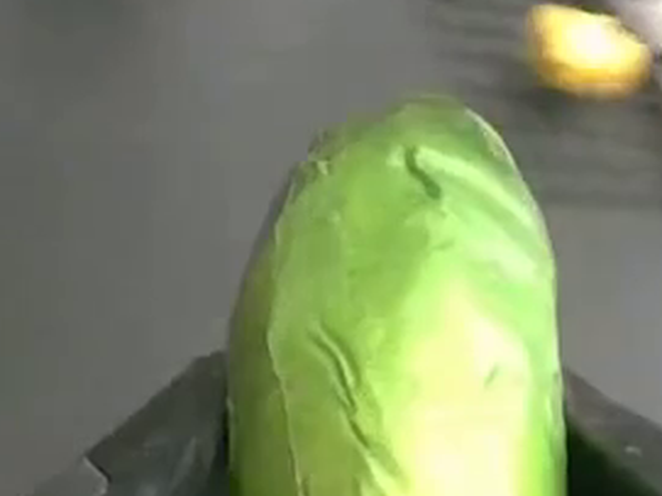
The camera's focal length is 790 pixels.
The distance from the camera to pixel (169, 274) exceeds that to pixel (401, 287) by 241 millimetres.
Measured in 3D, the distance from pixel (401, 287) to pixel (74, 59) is 331 millimetres.
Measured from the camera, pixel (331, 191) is 97 millimetres away.
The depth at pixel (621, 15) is 594 millimetres.
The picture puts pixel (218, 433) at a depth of 84 millimetres.
